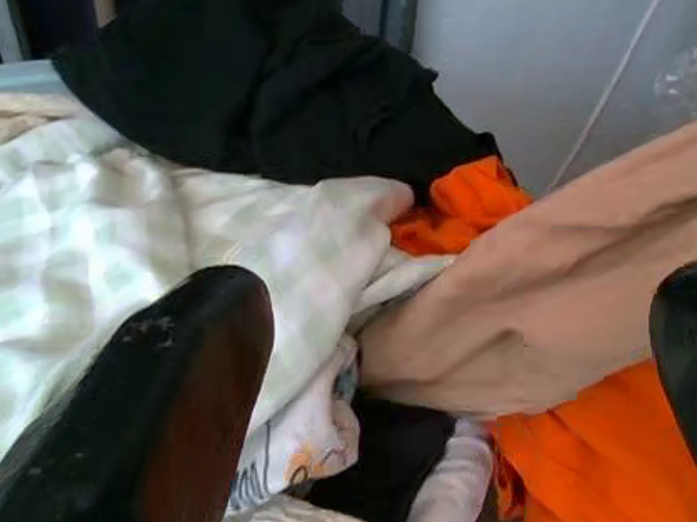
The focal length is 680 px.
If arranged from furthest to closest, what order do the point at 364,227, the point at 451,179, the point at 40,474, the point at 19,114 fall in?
the point at 19,114, the point at 451,179, the point at 364,227, the point at 40,474

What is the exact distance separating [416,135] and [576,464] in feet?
0.615

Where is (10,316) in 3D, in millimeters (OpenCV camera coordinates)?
(-145, 24, 310)

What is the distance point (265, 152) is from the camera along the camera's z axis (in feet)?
1.224

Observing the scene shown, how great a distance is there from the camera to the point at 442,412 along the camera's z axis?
31.6 cm

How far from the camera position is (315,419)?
0.262 metres

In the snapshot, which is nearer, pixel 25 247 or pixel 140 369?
pixel 140 369

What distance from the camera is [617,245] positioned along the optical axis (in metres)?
0.244

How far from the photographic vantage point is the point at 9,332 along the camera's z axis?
0.305m

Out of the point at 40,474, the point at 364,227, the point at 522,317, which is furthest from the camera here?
the point at 364,227

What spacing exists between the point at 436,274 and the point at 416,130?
11.0 centimetres

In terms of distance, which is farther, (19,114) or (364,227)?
(19,114)

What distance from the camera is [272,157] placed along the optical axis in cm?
37.2

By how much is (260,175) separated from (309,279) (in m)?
0.111

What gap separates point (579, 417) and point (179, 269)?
0.620 feet

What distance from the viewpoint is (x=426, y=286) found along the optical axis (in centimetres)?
29.1

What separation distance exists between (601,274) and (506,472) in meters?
0.124

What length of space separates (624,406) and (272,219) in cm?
18.9

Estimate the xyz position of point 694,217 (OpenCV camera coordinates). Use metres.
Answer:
(0.122, -0.015, 0.227)

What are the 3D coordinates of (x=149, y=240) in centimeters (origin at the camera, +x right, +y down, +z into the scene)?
(-8.9, -0.9, 31.7)

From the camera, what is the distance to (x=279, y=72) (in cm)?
38.2

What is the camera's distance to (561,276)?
10.00 inches

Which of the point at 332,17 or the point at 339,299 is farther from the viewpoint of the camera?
the point at 332,17
